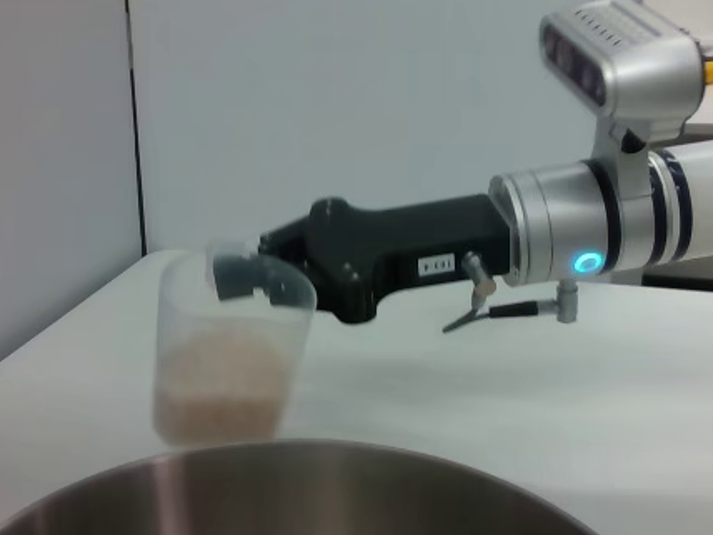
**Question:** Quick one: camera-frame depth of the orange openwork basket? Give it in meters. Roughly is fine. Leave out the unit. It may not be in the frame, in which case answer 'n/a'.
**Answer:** n/a

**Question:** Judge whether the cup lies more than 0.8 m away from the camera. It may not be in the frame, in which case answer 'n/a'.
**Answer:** Nope.

